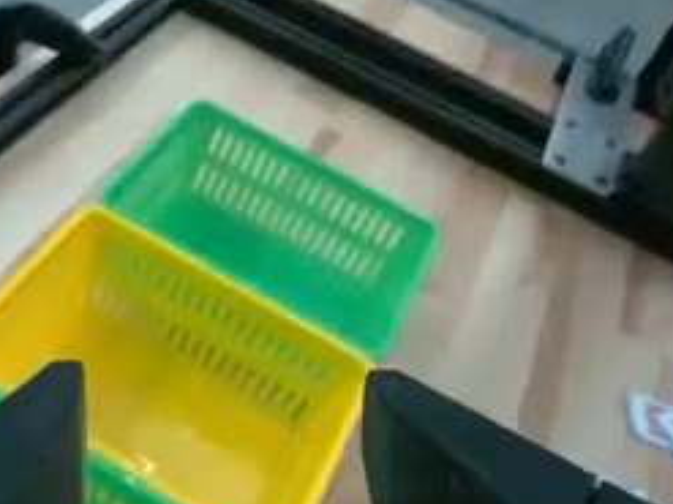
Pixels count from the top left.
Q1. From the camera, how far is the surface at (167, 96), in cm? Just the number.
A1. 57

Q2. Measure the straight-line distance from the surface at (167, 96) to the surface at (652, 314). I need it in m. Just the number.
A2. 0.34

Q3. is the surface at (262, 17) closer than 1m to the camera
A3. Yes

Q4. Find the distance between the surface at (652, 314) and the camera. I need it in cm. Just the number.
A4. 60

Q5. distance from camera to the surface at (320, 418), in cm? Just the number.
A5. 40

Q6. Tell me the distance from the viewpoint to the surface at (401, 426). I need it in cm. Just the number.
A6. 10

